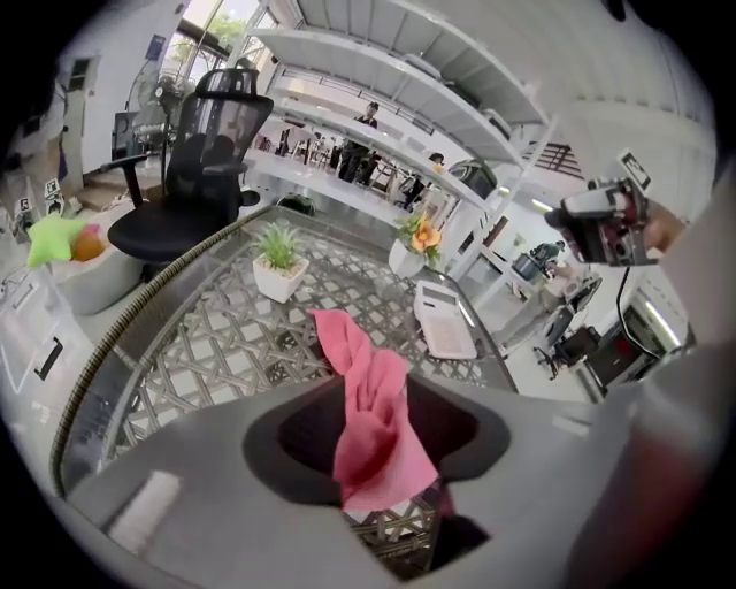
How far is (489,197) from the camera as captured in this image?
105.6 cm

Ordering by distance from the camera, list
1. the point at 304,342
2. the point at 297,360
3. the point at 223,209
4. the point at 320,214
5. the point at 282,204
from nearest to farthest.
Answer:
the point at 297,360
the point at 304,342
the point at 223,209
the point at 282,204
the point at 320,214

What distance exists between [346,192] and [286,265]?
3.349 feet

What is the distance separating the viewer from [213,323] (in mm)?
152

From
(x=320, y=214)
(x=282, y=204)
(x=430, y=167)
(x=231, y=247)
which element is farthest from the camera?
(x=320, y=214)

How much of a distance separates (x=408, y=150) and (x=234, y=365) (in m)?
1.123

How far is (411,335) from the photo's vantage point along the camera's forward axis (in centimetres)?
29.2

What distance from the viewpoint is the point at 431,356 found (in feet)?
0.897

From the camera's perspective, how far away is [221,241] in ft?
0.780

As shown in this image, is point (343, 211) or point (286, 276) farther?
point (343, 211)

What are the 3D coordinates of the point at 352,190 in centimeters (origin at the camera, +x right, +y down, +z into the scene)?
(-13.4, -74.5, 115.8)

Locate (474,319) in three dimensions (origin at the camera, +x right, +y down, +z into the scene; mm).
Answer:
(286, 77, 432)

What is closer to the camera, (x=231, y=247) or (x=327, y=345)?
(x=327, y=345)

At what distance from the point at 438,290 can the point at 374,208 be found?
0.863 metres

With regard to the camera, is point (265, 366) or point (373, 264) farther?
point (373, 264)

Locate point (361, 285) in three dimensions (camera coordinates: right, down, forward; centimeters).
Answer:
(-1.8, -1.1, 33.6)

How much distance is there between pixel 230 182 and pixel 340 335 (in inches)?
28.14

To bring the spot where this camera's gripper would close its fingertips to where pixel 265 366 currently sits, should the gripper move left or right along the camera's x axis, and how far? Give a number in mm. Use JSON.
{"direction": "left", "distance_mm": 117}

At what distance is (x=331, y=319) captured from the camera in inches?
8.39

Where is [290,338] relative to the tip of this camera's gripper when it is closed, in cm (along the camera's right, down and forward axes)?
(-10.3, 0.3, 8.0)

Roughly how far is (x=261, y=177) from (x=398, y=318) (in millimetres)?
1666

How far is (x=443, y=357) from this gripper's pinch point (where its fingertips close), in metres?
0.184

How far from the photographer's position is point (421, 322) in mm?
287

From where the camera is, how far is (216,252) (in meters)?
0.218

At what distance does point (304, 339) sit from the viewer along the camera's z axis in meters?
0.197

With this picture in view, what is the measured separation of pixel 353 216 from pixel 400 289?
5.235 ft

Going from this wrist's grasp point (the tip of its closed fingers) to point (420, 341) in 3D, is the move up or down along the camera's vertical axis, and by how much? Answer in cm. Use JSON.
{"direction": "down", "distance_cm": 3.4}
